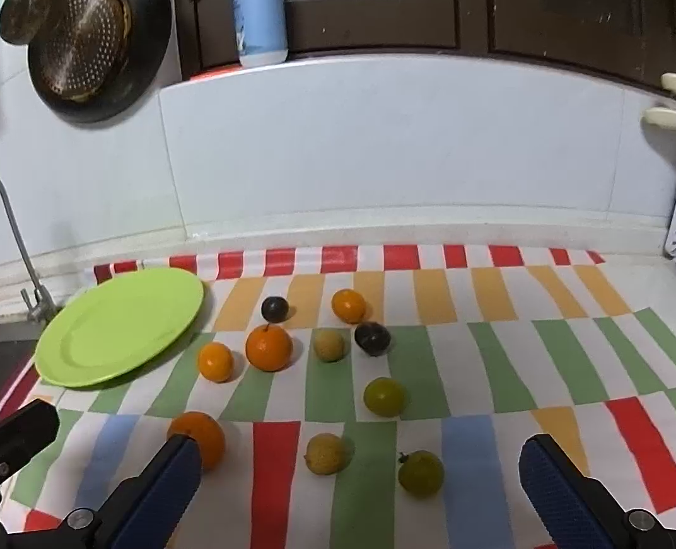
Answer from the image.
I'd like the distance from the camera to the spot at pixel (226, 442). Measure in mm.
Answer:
252
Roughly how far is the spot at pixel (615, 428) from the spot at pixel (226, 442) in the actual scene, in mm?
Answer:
293
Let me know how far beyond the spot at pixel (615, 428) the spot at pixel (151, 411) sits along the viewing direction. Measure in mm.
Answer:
62
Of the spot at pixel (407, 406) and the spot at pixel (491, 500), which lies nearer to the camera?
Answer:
spot at pixel (491, 500)
